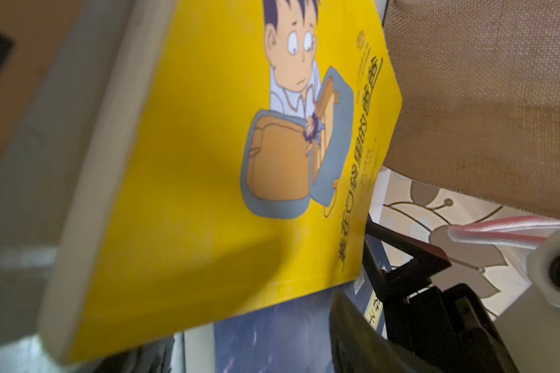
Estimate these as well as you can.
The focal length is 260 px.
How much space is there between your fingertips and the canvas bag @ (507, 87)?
11.5 inches
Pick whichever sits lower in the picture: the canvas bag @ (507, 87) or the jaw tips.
the jaw tips
